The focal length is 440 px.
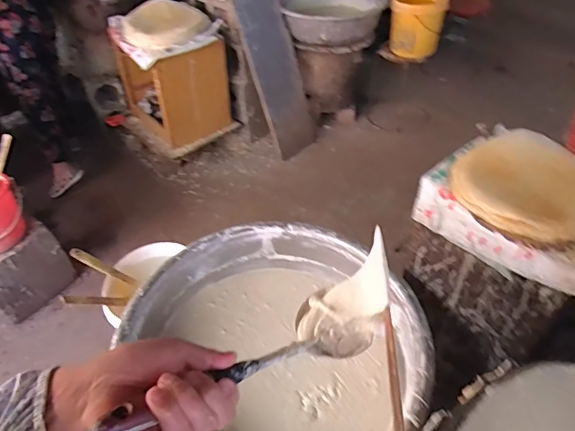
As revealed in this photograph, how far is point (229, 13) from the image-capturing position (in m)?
2.19

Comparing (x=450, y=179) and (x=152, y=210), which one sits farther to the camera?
(x=152, y=210)

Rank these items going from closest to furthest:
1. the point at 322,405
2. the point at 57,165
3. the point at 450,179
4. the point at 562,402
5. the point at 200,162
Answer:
1. the point at 562,402
2. the point at 322,405
3. the point at 450,179
4. the point at 57,165
5. the point at 200,162

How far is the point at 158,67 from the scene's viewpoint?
1.97 m

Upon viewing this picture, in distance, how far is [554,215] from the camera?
1.04 meters

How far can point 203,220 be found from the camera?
217.3 cm

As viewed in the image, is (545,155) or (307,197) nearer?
(545,155)

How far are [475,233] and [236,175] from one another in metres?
1.39

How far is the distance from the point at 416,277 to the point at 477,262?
0.27 m

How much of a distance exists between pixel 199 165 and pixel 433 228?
150.1 cm

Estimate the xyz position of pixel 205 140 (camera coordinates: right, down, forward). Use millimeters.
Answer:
(-421, -382, 2245)

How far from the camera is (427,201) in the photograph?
1218 mm

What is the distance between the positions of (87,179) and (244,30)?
1161 mm

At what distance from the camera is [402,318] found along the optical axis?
2.853 feet

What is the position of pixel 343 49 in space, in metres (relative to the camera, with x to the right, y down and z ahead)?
(0.294, -0.871, 2.331)

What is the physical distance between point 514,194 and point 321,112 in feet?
5.47

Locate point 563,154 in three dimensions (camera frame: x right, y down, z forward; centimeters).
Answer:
(67.1, -14.8, 109.8)

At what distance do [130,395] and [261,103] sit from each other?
2.23 m

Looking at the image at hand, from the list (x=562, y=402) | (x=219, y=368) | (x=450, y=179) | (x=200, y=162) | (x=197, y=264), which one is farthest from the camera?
(x=200, y=162)

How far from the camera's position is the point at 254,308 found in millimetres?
1004

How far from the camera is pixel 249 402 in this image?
2.785 feet

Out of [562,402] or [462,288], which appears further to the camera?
[462,288]

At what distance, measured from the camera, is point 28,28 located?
1.81 meters
